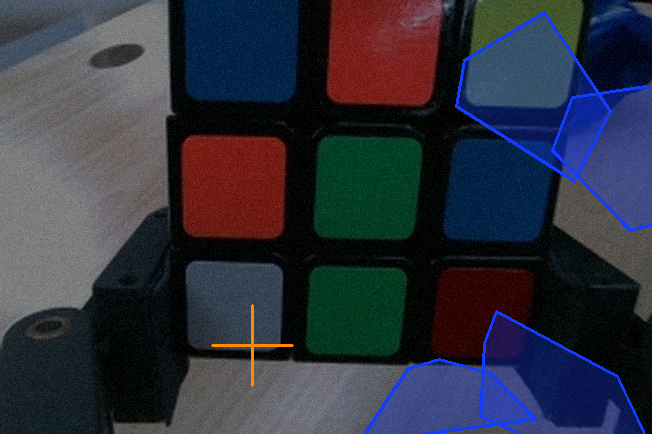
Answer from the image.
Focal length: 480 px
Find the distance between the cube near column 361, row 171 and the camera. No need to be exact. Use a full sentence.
The cube near column 361, row 171 is at a depth of 0.08 m.
